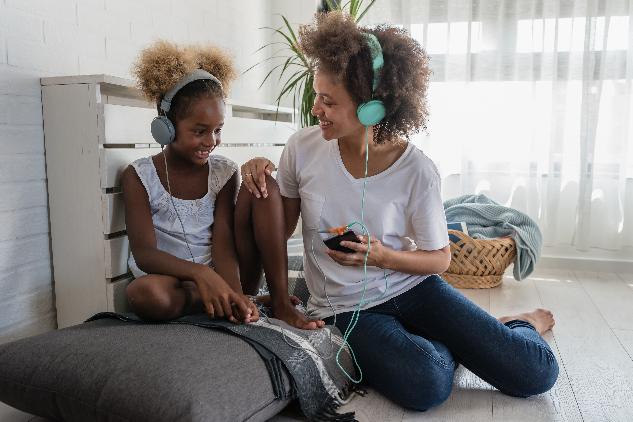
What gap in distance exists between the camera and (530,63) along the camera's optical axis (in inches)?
103

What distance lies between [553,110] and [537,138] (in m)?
0.17

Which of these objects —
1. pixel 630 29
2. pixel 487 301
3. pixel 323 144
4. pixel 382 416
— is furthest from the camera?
pixel 630 29

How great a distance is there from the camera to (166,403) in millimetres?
871

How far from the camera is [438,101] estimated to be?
279 cm

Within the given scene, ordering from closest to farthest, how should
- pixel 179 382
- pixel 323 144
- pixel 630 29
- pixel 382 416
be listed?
pixel 179 382 → pixel 382 416 → pixel 323 144 → pixel 630 29

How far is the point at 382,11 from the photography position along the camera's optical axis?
9.20 ft

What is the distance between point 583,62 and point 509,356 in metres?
2.01

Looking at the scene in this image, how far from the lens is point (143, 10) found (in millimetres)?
1832

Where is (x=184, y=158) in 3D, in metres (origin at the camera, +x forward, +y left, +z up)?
(1.40, 0.39, 0.15)

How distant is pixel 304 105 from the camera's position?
250cm

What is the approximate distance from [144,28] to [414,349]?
5.10 ft

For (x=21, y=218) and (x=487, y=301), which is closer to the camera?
(x=21, y=218)

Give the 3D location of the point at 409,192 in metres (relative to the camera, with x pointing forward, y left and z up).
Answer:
(1.25, -0.25, 0.05)

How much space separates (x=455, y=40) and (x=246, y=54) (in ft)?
3.93

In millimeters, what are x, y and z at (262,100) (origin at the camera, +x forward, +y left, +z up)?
(2990, 338, 702)

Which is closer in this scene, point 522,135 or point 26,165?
point 26,165

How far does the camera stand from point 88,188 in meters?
1.32

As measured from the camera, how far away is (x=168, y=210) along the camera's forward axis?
1.35 metres

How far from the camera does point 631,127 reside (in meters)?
2.52

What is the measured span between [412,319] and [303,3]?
90.3 inches

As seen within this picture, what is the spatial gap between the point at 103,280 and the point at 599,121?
8.28 feet
